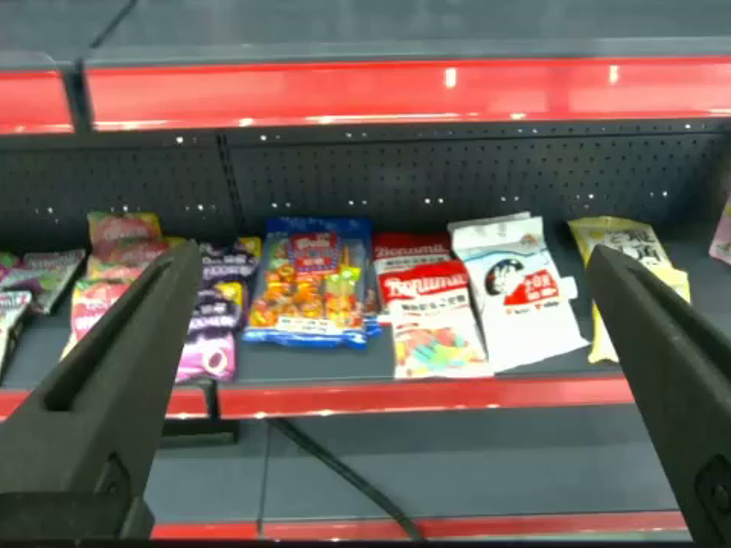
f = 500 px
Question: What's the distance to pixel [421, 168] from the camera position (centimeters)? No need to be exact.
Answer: Looks like 73 cm.

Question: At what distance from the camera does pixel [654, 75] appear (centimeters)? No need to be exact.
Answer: Somewhere near 33 cm.

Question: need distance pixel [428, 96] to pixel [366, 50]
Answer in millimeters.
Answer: Straight line: 51 mm.

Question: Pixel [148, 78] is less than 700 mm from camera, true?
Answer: Yes.

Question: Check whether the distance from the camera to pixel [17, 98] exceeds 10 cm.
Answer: Yes.

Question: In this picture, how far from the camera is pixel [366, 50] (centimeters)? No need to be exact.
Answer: 33 cm.

